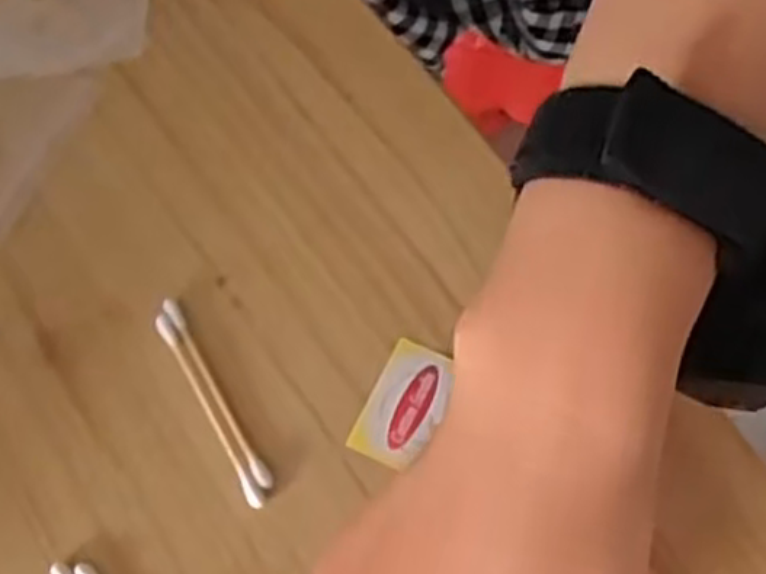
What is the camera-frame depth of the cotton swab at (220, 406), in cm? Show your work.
Opposite edges: (162, 303), (268, 502)
Actual size parallel to the image plane ≈ 7.1 cm
Size in pixels = √((268 - 162)² + (502 - 303)²) = 225 px
Focal length ≈ 1050 px
Depth = focal length · actual size / size in pixels = 1050 · 7.1 / 225 = 33.1 cm
